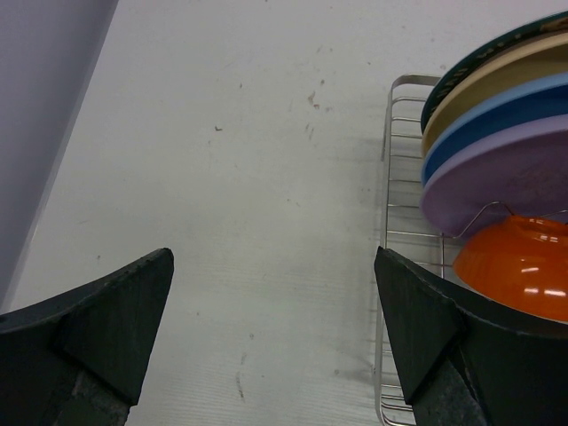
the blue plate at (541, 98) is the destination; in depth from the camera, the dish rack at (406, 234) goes closer
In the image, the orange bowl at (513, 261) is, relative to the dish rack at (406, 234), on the right.
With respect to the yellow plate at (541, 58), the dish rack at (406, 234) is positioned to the left in the frame.
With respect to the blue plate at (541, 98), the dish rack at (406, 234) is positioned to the left in the frame.
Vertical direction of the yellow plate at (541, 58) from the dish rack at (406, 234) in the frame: up
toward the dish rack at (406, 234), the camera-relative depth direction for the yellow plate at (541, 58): farther
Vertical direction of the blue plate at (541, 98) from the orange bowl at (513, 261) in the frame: up
